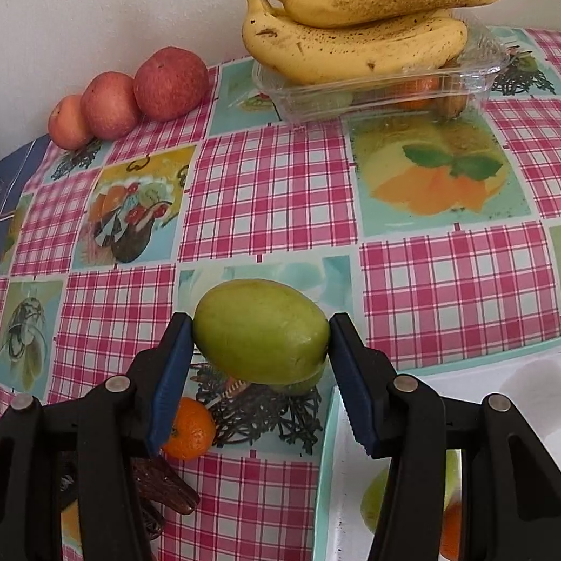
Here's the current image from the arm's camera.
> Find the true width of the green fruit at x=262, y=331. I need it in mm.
Something like 47 millimeters.
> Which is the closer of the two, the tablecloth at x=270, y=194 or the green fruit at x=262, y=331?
the green fruit
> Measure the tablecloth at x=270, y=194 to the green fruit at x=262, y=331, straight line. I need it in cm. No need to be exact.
The distance is about 14 centimeters.
